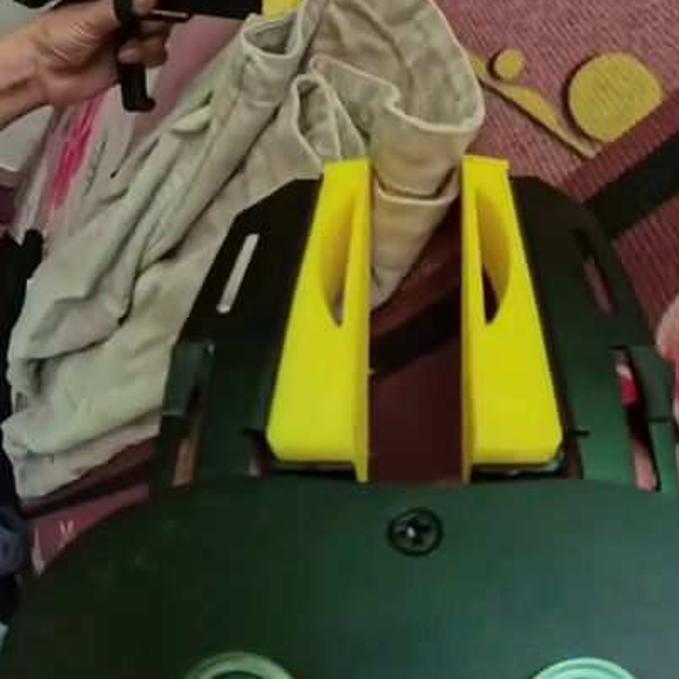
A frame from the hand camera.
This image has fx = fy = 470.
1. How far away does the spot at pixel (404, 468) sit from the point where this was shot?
The spot at pixel (404, 468) sits about 0.193 m away.
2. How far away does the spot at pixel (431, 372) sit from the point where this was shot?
The spot at pixel (431, 372) sits about 0.185 m away.
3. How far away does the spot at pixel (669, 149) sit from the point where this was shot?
The spot at pixel (669, 149) sits about 0.117 m away.
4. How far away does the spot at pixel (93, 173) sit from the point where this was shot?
The spot at pixel (93, 173) sits about 0.739 m away.
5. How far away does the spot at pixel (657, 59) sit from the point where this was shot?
The spot at pixel (657, 59) sits about 0.115 m away.
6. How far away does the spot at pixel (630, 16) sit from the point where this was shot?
The spot at pixel (630, 16) sits about 0.120 m away.
